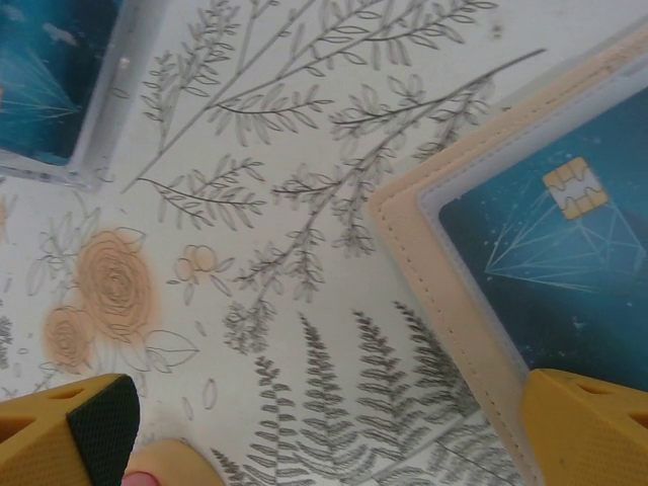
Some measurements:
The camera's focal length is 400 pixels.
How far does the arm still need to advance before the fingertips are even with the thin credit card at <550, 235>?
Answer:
Around 1.4cm
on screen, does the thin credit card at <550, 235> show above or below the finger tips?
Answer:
Above
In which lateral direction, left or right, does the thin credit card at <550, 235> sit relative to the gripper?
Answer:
Right
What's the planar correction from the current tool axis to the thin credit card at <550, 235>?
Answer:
Right: 5.1cm, up: 3.4cm
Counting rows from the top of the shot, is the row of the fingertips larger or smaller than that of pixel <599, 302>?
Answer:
Larger
